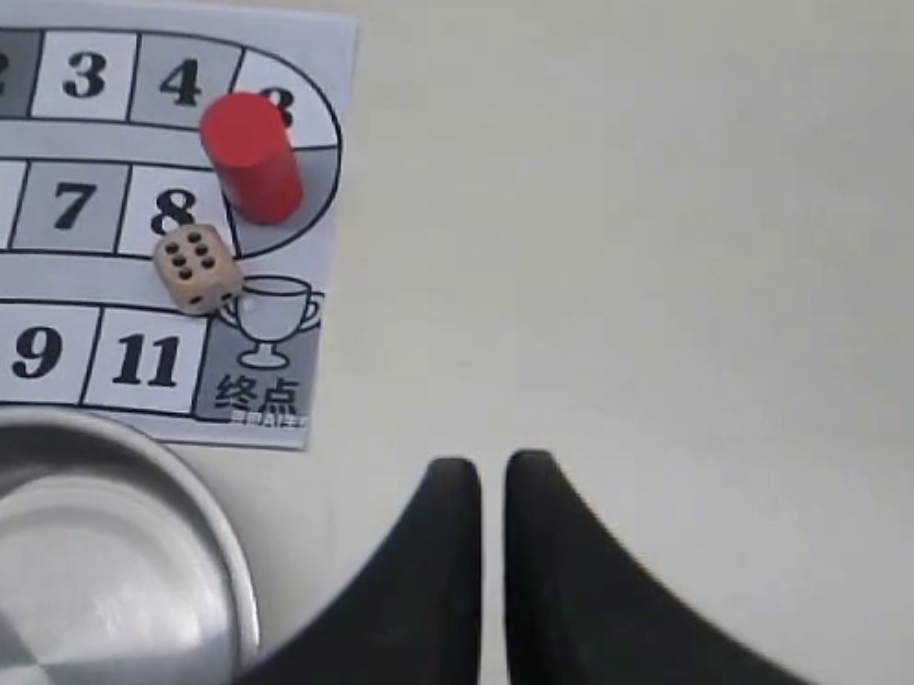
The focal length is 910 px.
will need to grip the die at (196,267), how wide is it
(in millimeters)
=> 29 millimeters
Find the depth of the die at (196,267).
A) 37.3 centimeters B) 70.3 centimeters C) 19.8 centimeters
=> A) 37.3 centimeters
